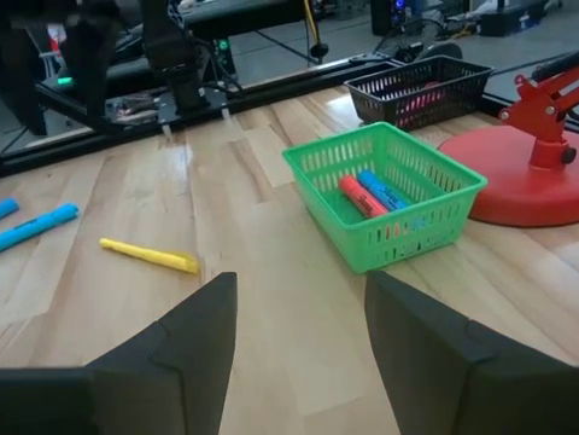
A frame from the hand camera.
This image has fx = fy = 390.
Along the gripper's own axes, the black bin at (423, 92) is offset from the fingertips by 18.1 cm to the right, 3.6 cm up and 40.3 cm forward.
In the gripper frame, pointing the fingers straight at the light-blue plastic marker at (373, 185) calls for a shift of 9.1 cm to the right and 4.4 cm down.
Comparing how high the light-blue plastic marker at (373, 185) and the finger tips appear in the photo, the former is higher.
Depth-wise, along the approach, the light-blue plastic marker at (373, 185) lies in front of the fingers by 26.7 cm.
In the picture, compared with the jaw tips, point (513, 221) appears higher.
